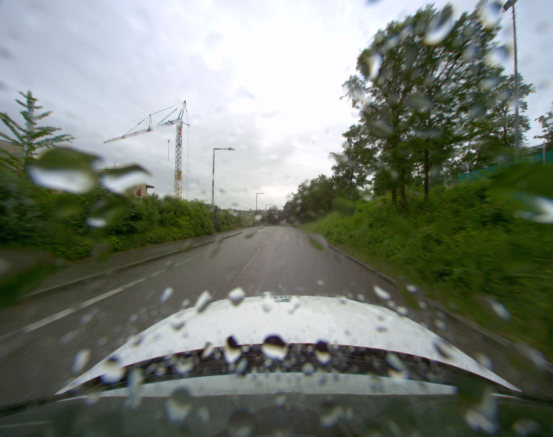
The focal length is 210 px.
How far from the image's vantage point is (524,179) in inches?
220

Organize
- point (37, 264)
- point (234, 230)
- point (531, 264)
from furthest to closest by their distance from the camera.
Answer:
point (234, 230) > point (37, 264) > point (531, 264)

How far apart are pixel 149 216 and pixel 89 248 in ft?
13.7

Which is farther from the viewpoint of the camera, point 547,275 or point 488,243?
point 488,243

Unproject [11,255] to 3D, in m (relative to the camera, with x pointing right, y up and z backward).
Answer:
(-6.80, -0.96, -5.23)

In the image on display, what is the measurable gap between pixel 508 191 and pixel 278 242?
10268 mm

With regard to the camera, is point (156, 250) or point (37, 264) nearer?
point (37, 264)

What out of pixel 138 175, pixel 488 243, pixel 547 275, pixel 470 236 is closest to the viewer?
pixel 547 275

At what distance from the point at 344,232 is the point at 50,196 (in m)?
12.0

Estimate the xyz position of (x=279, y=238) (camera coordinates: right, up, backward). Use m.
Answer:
(-0.05, -1.67, -16.45)

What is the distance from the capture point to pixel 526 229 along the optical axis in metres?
3.55

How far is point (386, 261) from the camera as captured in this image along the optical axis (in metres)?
6.20

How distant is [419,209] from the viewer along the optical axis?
7998 mm

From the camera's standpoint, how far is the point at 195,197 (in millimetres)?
17646

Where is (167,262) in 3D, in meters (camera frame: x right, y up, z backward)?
(-4.12, -1.62, -7.57)

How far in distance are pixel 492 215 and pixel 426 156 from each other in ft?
11.5

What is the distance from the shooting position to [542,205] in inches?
172

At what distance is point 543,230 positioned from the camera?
153 inches

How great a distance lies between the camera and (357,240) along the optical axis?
31.1ft

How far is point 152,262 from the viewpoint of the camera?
7.55m

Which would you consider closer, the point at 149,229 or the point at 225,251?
the point at 225,251

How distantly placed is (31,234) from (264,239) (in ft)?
39.7

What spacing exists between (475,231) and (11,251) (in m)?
11.1
